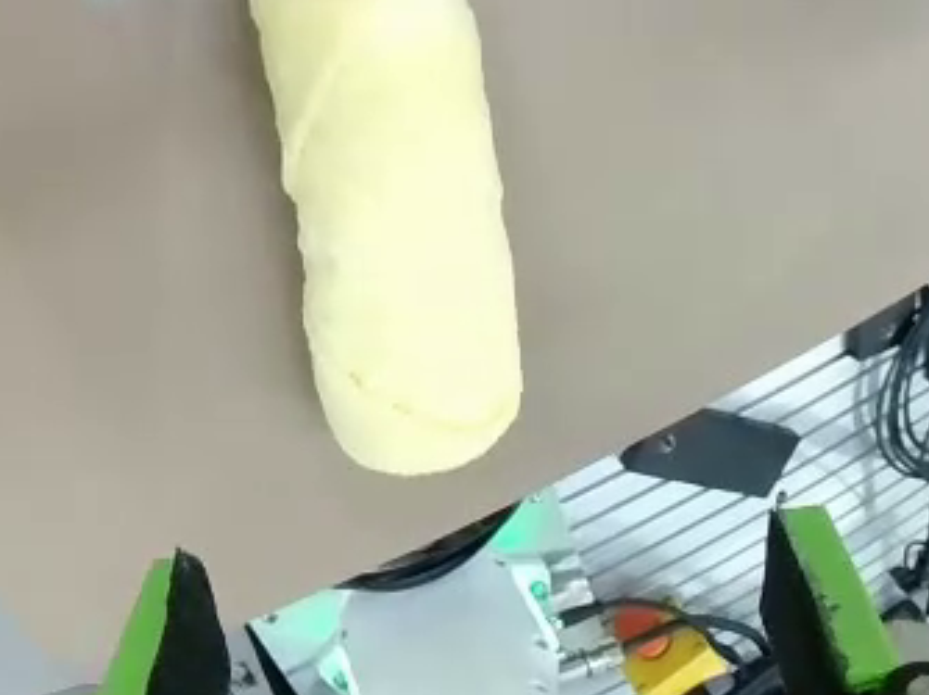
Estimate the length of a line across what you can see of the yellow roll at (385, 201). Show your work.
Real size ~ 7.8 cm
Opposite edges: (298, 216), (498, 182)
Size in pixels = sqrt((498 - 298)**2 + (216 - 182)**2) = 203 px
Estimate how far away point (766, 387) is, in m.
0.744
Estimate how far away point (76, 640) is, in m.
0.495
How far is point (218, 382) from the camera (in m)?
0.455
